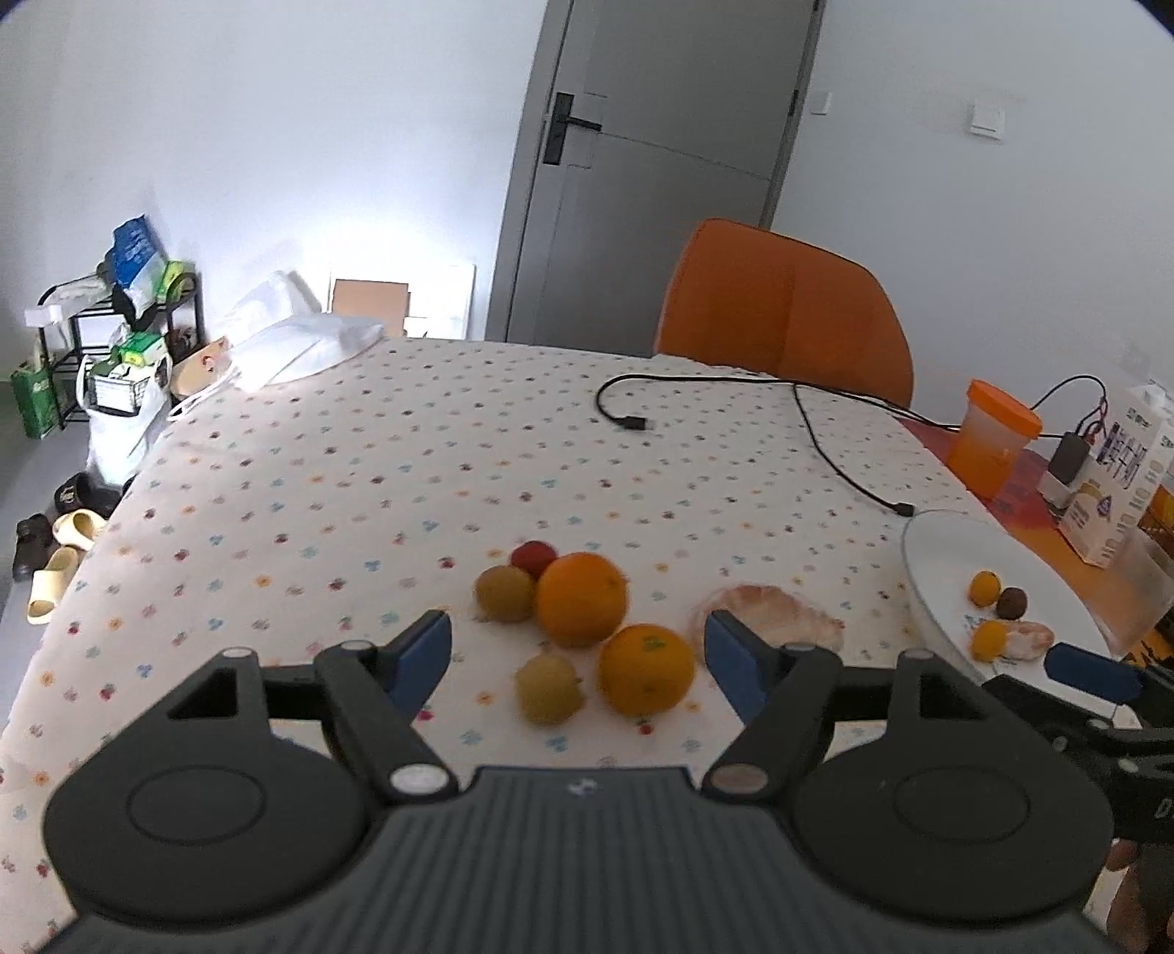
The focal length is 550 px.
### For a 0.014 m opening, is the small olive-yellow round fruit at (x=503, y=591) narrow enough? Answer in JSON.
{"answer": false}

